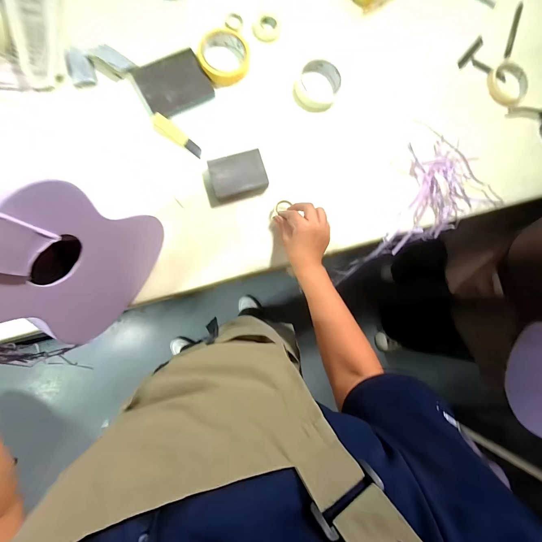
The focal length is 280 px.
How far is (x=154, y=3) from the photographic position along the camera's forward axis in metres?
0.548

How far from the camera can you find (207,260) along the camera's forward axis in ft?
1.607

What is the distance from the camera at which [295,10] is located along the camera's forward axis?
0.554 meters

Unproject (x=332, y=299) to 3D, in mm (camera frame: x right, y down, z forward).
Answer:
(96, 45, 433)

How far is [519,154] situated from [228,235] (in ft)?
2.210

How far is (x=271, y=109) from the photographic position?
562 millimetres

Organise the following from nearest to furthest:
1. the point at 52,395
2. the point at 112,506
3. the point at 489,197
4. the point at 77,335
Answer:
the point at 112,506 → the point at 77,335 → the point at 489,197 → the point at 52,395

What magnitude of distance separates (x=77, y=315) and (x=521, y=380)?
75.7cm

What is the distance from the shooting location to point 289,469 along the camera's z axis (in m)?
0.159

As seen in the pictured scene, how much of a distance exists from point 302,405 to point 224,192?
38.5 centimetres

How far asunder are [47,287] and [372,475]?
13.17 inches

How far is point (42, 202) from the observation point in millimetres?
242

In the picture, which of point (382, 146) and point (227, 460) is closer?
point (227, 460)

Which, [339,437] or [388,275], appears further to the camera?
[388,275]

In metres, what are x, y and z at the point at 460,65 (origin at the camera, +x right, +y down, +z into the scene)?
(0.409, -0.443, 0.601)

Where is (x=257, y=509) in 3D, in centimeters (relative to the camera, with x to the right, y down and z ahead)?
(-0.7, 12.4, 14.5)

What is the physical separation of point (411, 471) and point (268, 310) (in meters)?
1.060

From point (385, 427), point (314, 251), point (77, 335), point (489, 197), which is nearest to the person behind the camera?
point (385, 427)

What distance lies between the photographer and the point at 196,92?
50.6 centimetres

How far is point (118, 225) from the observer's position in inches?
13.53

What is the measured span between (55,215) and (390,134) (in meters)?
0.603

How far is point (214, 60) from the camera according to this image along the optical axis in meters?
0.527
